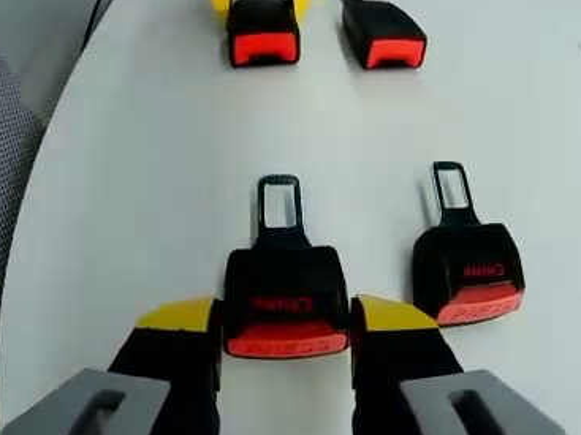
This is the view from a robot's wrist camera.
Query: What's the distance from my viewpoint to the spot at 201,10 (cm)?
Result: 26.5
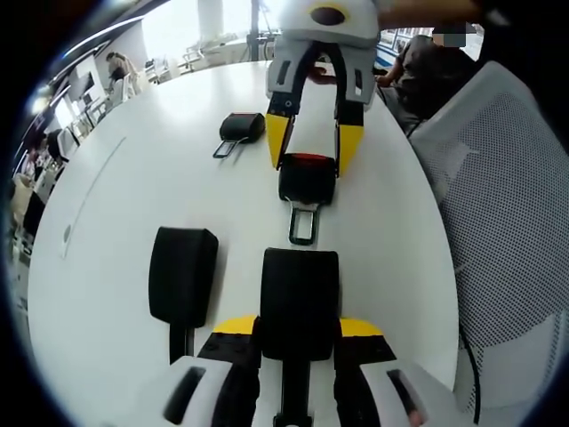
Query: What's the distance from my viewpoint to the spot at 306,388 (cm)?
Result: 8.9
